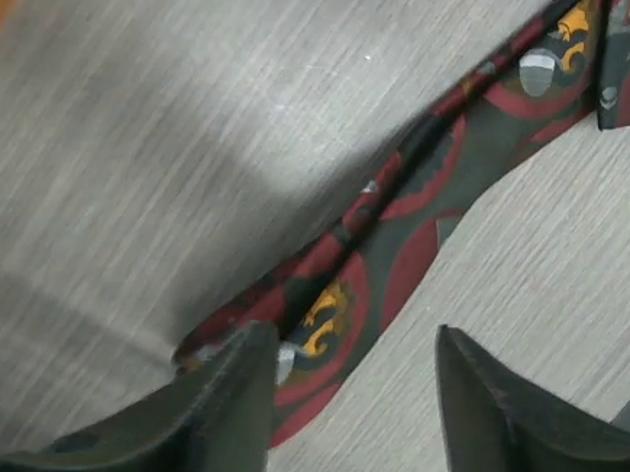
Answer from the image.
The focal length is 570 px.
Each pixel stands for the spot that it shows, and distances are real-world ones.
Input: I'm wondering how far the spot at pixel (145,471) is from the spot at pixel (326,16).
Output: Around 190 mm, point to point.
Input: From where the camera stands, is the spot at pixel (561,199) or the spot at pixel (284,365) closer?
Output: the spot at pixel (284,365)
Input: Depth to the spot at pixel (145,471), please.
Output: The depth is 61 mm.
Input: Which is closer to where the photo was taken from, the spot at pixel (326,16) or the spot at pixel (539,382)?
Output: That would be the spot at pixel (326,16).
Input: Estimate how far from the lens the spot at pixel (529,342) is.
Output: Somewhere near 285 mm.
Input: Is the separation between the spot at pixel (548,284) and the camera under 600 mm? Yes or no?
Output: Yes.
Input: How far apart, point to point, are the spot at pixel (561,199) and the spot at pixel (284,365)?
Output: Close to 159 mm.
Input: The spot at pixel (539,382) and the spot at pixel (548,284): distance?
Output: Looks like 58 mm.
